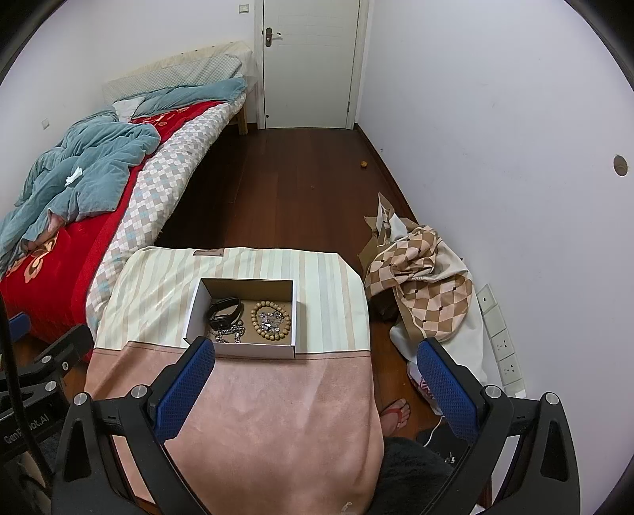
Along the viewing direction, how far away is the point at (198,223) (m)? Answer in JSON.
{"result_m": 1.201}
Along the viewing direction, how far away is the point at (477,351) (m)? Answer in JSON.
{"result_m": 0.638}
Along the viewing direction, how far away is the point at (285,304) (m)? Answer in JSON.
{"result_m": 0.458}
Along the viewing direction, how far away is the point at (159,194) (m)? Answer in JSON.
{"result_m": 0.650}
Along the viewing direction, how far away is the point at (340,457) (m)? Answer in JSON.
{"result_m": 0.297}
